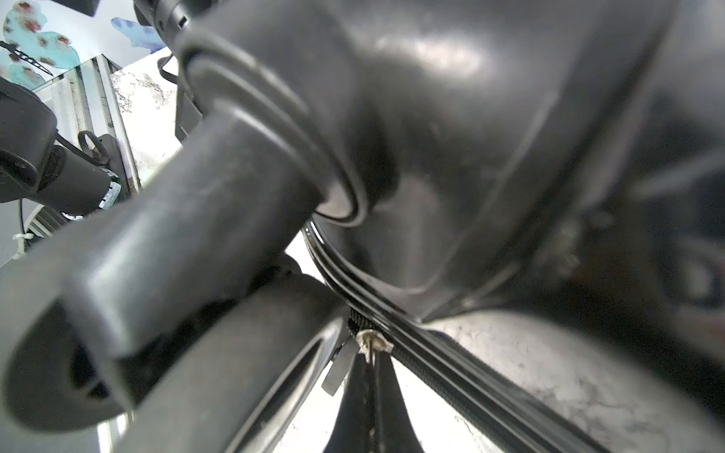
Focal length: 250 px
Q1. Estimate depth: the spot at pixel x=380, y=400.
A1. 7.2cm

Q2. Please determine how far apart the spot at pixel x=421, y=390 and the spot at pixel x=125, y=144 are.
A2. 48.8cm

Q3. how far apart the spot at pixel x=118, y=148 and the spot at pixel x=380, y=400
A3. 49.0cm

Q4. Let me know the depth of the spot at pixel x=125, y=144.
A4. 36.7cm

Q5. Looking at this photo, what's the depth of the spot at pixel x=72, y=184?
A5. 28.7cm

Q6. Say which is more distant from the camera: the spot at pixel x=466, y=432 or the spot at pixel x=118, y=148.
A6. The spot at pixel x=118, y=148

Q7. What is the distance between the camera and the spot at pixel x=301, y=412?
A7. 22.6cm

